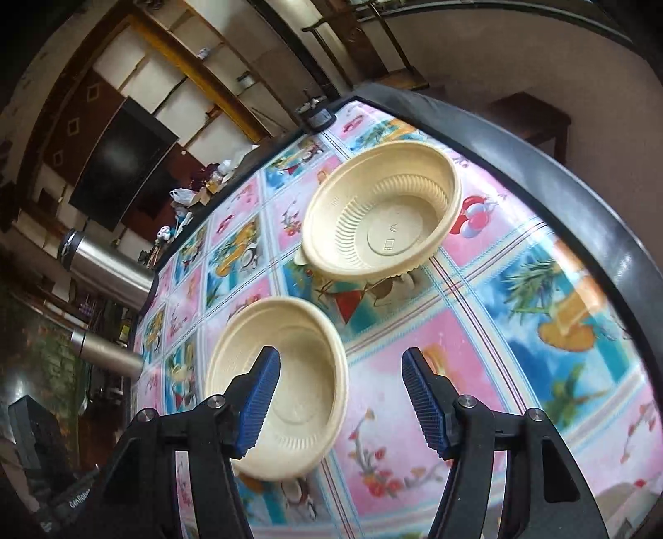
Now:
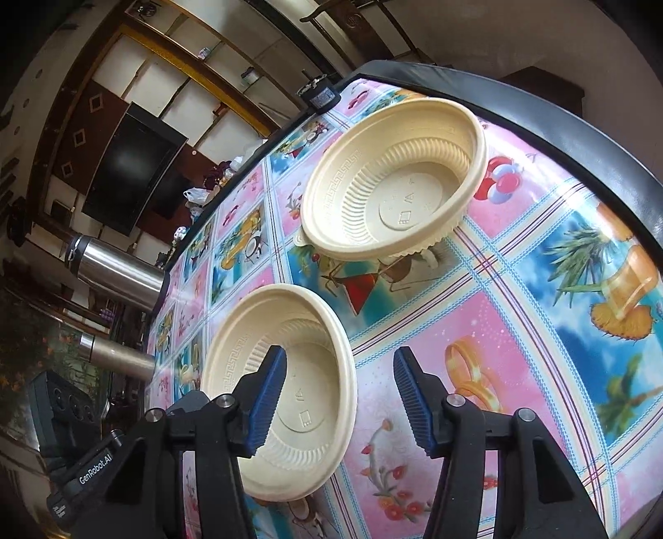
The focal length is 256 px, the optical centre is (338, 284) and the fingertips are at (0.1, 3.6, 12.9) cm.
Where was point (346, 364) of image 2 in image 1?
[341, 368]
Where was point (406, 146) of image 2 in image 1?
[395, 180]
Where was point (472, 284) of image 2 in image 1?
[441, 304]
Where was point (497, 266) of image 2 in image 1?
[463, 290]
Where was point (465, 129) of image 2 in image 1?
[445, 172]
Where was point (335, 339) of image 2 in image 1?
[332, 346]
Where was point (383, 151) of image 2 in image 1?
[374, 183]
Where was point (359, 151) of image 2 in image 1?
[354, 181]
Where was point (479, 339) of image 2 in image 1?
[445, 347]
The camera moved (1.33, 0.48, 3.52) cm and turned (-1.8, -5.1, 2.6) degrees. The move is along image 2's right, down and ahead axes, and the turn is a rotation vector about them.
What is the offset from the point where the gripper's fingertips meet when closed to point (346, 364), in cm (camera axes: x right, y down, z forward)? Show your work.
In image 1: (341, 368)
Lens distortion: small
Corrected for the turn = (341, 368) rotated by (1.8, 5.1, -2.6) degrees = (367, 359)
Shift in x = 367 − 346 = 21 px
Pixels from centre = 367 − 338 = 29 px
Depth = (focal length × move right − pixels from centre × move ahead) ÷ shift = (256 × 1.33 − 29 × 3.52) ÷ 21 = (340.48 − 102.08) ÷ 21 = 238.4 ÷ 21 = 11.4 cm
Right of the camera = (x − centre x) × depth ÷ focal length = (346 − 338) × 11.4 ÷ 256 = 0.4 cm
Down from the camera = (y − centre y) × depth ÷ focal length = (364 − 284) × 11.4 ÷ 256 = 3.6 cm
From the fingertips = (right, down, depth) − fingertips = (0.4, 3.6, 11.4) − (0.1, 3.6, 12.9) = (0.3, 0.0, -1.5) cm
Is that point where the fingertips would close? yes
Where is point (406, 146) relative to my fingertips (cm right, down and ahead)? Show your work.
In image 1: (395, 180)
Lens distortion: too large to triangulate
Depth by eye ≈ 19.1 cm
Right of the camera ≈ 5.9 cm
Down from the camera ≈ -11.9 cm
From the fingertips = (right, down, depth) − fingertips = (5.9, -11.9, 19.1) − (0.1, 3.6, 12.9) = (5.8, -15.5, 6.2) cm
Is that point where the fingertips would close? no
